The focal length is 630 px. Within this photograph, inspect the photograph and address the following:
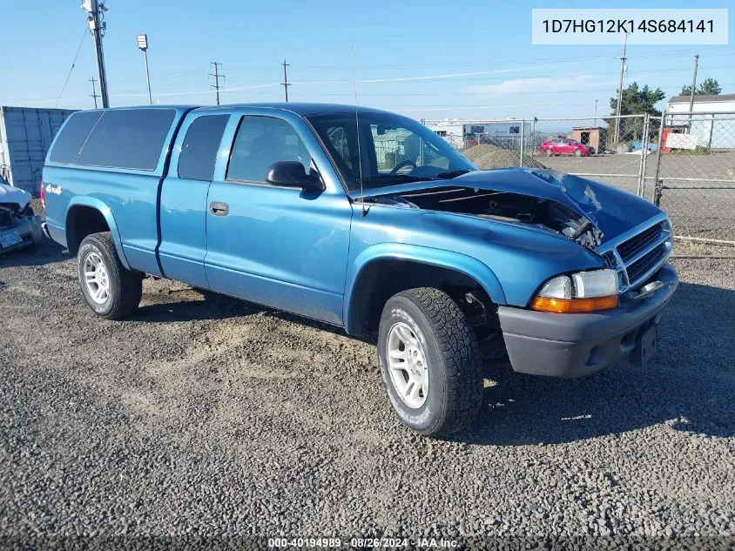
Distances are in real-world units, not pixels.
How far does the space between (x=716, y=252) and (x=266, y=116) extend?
667cm

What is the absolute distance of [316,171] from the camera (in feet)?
13.9

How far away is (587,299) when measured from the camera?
3234 mm

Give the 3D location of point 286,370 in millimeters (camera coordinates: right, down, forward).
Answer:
(-610, 719, 4754)

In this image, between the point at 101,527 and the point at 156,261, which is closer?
the point at 101,527

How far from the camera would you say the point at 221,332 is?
221 inches

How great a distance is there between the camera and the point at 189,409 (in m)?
4.13

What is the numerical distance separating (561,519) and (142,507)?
2007 mm

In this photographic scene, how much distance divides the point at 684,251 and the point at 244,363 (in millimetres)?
6484

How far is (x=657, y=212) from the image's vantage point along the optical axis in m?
4.26

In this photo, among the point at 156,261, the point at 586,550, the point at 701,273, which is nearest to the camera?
the point at 586,550

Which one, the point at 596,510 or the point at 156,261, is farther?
the point at 156,261

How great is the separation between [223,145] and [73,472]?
2.58 meters

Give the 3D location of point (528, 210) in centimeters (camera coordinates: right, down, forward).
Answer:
(109, -44, 426)

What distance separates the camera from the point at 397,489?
3.20 m

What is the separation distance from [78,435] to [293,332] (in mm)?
2144

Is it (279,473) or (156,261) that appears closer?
(279,473)

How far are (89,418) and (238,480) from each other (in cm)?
134

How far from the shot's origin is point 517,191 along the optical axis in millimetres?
3876

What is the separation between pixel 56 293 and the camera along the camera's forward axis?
7.07 meters

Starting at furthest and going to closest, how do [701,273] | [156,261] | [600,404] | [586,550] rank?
[701,273] > [156,261] > [600,404] > [586,550]

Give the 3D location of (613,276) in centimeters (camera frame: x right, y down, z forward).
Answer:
(130, 0, 331)

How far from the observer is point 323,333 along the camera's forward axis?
5.55 m
